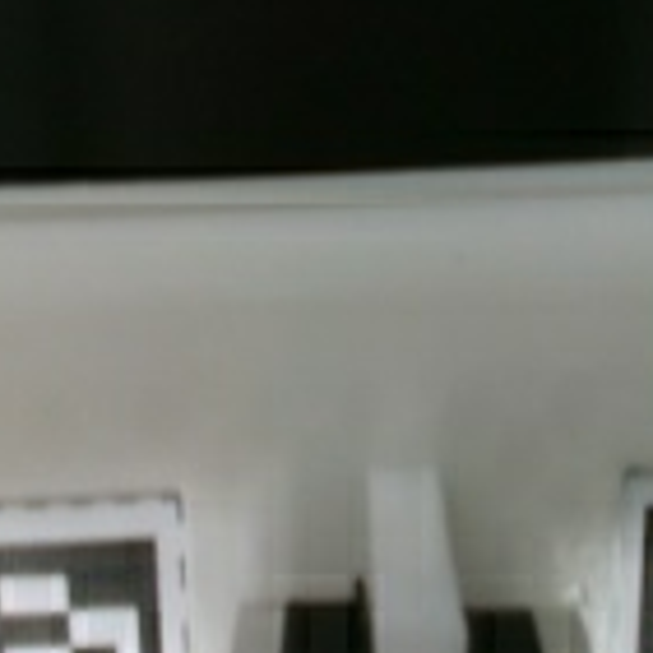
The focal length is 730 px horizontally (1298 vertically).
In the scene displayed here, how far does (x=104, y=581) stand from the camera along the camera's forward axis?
3.27 inches

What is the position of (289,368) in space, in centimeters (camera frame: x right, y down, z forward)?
(-0.4, 0.3, 7.9)

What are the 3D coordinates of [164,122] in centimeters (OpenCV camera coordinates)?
(-3.0, -2.1, 13.5)

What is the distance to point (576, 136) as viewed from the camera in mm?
135

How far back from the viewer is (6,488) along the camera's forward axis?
8.1 centimetres

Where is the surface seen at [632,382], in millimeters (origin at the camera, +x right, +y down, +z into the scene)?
(33, 3, 79)

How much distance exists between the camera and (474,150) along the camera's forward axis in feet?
0.444

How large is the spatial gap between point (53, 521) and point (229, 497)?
19 millimetres

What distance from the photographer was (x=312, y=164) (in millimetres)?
136

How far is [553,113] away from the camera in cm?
13.4

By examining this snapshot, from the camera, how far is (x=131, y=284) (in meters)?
0.077

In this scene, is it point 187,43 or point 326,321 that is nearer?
point 326,321

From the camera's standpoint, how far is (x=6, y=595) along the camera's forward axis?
0.273ft

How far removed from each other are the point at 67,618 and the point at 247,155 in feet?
0.212

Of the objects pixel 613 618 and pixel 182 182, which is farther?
pixel 182 182

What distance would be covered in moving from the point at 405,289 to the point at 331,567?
2.0 centimetres

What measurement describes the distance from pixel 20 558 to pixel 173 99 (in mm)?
64

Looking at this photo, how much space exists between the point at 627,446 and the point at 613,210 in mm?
15

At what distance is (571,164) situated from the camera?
135 millimetres

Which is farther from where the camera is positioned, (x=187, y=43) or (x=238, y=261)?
(x=187, y=43)

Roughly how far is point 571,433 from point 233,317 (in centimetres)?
3.8
